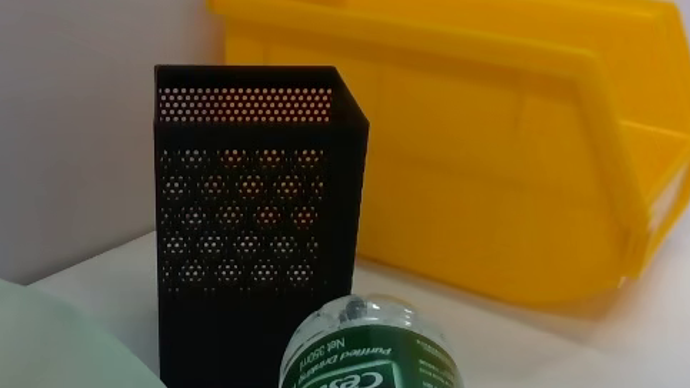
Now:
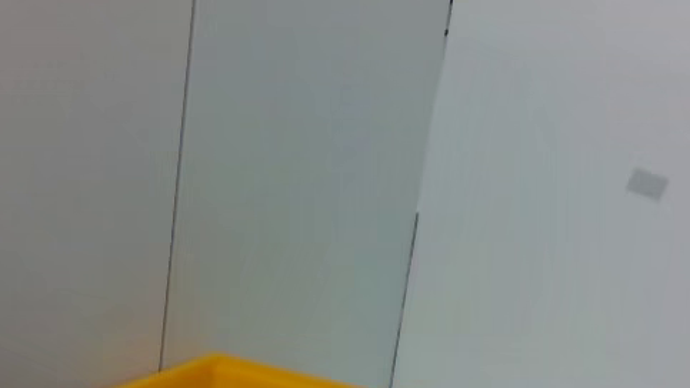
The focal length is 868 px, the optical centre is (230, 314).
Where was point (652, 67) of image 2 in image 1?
out of view
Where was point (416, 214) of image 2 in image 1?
out of view
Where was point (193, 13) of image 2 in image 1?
out of view
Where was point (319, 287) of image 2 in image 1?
out of view
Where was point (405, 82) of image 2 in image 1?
out of view
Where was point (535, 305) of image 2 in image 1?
out of view
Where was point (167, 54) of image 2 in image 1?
out of view
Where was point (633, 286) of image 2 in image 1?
out of view
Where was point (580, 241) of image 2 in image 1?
out of view
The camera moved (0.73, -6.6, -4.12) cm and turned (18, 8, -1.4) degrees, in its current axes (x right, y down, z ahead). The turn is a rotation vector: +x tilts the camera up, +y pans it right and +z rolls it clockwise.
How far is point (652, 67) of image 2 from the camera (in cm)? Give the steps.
Same point in image 1: out of view, so can't triangulate
Depth by eye ≈ 75.8 cm
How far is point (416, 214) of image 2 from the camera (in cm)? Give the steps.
Same point in image 1: out of view, so can't triangulate
Depth by eye ≈ 86.9 cm
